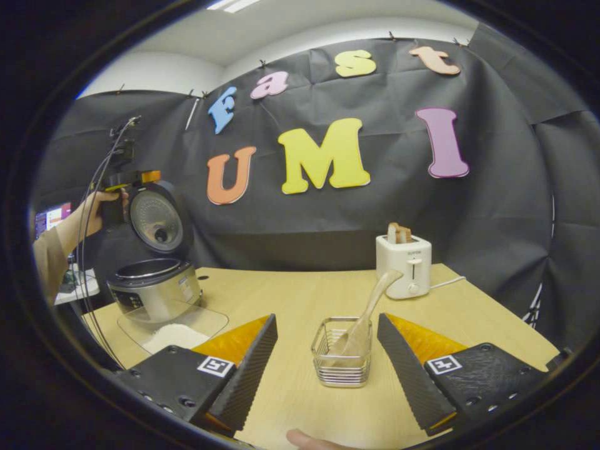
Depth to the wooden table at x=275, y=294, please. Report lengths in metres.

Roughly 0.62 metres.

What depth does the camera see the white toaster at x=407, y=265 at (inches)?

About 17 inches from the camera.

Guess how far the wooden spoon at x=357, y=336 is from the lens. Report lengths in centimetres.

About 21 centimetres from the camera.

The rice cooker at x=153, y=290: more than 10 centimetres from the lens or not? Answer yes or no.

Yes.

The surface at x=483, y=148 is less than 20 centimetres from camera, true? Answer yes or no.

No.

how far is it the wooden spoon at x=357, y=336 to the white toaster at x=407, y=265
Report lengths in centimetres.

It comes to 30 centimetres.

